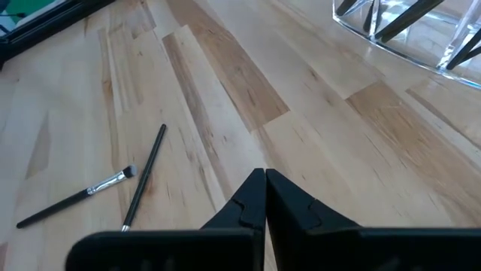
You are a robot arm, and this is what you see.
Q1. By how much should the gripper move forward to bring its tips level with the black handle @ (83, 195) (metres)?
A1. Around 0.110 m forward.

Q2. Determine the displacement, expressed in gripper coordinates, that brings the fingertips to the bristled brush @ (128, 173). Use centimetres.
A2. Go 12.5 cm left, 6.3 cm down and 11.5 cm forward.

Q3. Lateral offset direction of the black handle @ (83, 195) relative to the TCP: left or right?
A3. Left!

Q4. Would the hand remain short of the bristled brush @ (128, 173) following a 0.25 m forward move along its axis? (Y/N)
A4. N.

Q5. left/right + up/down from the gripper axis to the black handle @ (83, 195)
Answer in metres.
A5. The sideways and vertical offset from the gripper's axis to the black handle @ (83, 195) is 0.172 m left and 0.085 m down.

